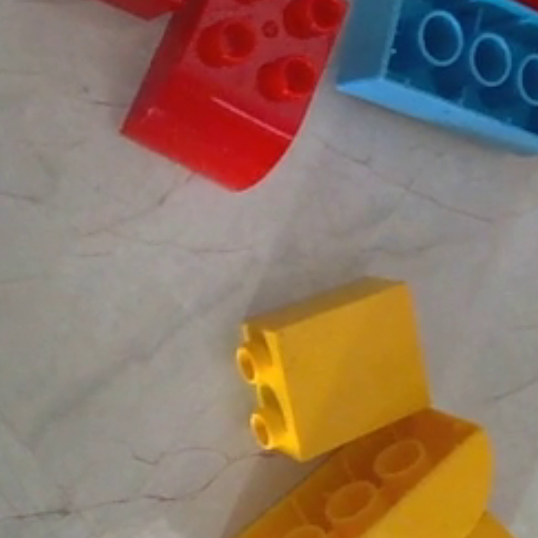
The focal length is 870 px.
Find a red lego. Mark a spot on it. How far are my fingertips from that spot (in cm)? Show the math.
Where the fingertips would meet: pixel (251, 520), depth ≈ 9.3 cm
Red lego: pixel (240, 60), depth ≈ 17.9 cm
Ahead = object depth - fingertip depth = 17.9 - 9.3 = 8.6 cm
Right of the fingertips ≈ -0.2 cm
Down from the fingertips ≈ -6.2 cm
Straight-line distance = √(ahead² + right² + down²) = √(8.6² + (-0.2)² + (-6.2)²) = 10.6 cm
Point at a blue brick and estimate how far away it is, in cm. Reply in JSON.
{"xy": [441, 49], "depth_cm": 21.0}
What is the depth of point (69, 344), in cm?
18.7
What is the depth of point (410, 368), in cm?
20.9
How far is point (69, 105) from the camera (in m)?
0.187
